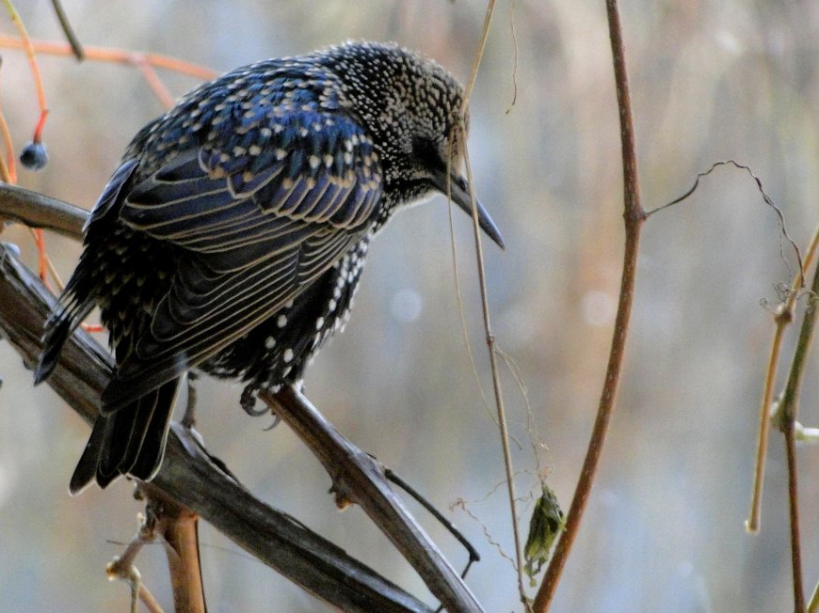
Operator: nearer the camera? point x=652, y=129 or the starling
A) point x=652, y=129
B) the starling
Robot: B) the starling
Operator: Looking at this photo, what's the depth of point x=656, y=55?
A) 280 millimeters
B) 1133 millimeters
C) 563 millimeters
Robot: C) 563 millimeters
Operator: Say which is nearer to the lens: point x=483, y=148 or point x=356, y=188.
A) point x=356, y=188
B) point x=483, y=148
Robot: A) point x=356, y=188
